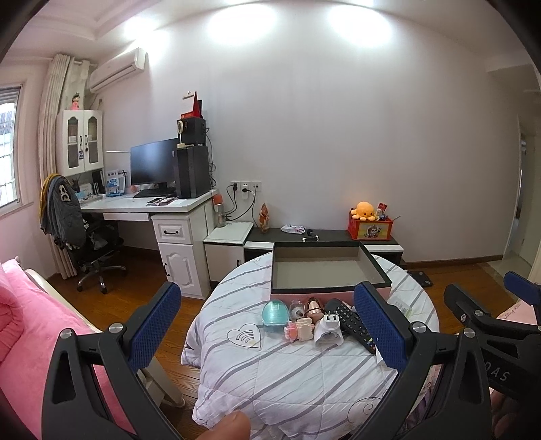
From where this photo was taken, how far away is point (435, 198)? 146 cm
the camera and point (189, 167) less than 67 cm apart? True or false? false
How far away from the viewer does point (329, 226) sit? 170 cm
Looking at this photo, what's the depth of point (432, 179)? 142 cm
Please tell me the depth of point (101, 181) as seen from the camera. 184 cm
